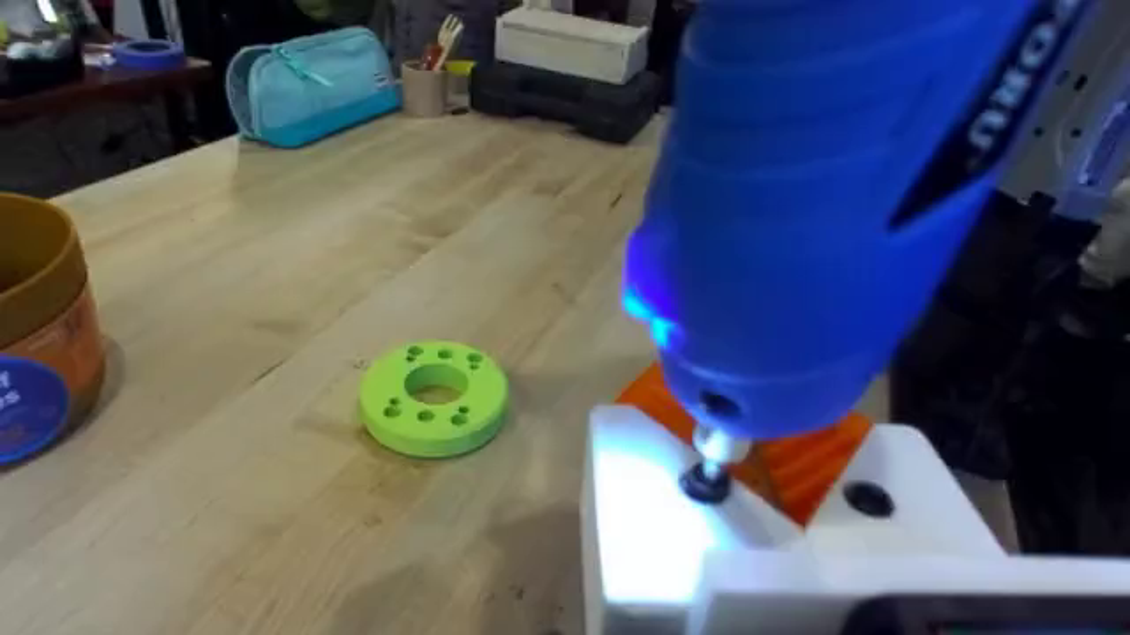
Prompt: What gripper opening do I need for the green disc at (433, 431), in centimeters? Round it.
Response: 8

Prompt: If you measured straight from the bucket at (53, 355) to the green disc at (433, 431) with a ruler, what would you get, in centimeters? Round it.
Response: 19

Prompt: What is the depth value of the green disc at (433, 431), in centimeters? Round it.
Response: 36

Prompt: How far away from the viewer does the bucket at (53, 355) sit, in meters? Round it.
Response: 0.32

